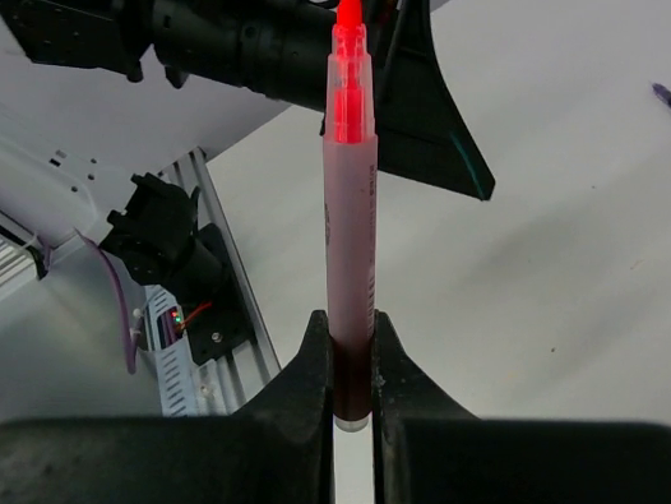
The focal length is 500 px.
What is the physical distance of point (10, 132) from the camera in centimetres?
42.7

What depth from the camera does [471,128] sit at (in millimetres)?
559

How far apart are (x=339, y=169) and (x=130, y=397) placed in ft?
1.724

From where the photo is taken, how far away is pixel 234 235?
63.2 cm

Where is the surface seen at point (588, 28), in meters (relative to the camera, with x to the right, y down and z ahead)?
(0.300, -0.265, 0.573)

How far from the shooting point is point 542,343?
1.239 feet

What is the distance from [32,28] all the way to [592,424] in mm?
336

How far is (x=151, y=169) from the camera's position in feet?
2.676

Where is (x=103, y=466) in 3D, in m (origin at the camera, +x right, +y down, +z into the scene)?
(-0.015, 0.014, 0.034)

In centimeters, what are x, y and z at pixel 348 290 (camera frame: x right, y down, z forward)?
(0.3, 0.8, 11.1)

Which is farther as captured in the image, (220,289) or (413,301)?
(220,289)

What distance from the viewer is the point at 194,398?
49.9 cm

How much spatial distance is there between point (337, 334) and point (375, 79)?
0.171m

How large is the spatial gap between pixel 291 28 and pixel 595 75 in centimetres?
40.4

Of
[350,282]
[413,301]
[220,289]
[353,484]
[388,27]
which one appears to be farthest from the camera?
[220,289]

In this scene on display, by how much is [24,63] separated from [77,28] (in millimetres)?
488

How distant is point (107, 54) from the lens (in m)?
0.283

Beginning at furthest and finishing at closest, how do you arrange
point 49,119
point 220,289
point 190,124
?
point 190,124
point 49,119
point 220,289

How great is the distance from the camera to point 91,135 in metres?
0.750

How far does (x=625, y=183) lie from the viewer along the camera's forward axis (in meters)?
0.429

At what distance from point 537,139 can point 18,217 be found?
29.06 inches

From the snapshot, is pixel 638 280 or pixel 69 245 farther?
pixel 69 245

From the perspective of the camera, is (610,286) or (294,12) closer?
(294,12)
